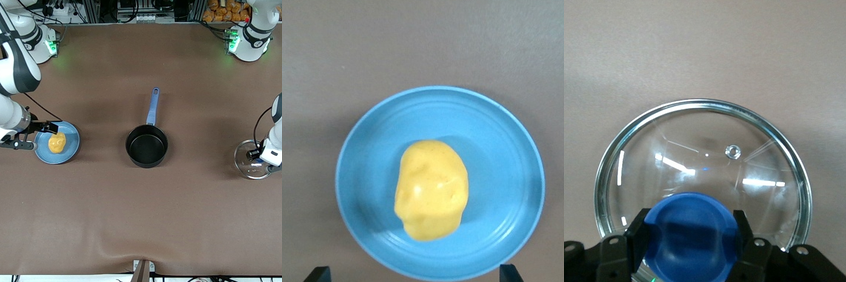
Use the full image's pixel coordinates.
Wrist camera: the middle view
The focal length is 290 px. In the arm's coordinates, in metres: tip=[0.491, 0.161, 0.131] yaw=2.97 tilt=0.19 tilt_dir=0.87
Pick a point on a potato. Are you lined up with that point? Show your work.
Potato: pixel (431, 189)
Going straight down, the gripper lands at: (430, 212)
Error right in the picture ~ 0.001 m
Error up in the picture ~ 0.019 m
Picture right, in the arm's axes = (cos(yaw), sin(yaw)) = (cos(2.97), sin(2.97)) = (-0.985, 0.171)
Picture up, in the arm's axes = (-sin(yaw), cos(yaw)) = (-0.171, -0.985)
Move = error right * picture right + error up * picture up = 0.001 * (-0.985, 0.171) + 0.019 * (-0.171, -0.985) = (-0.004, -0.019) m
New position = tip + move = (0.491, 0.161) + (-0.004, -0.019) = (0.487, 0.142) m
Distance to move = sqrt((-0.004)**2 + (-0.019)**2) = 0.019 m
Lined up (within 0.02 m)? 0.019 < 0.02, so yes
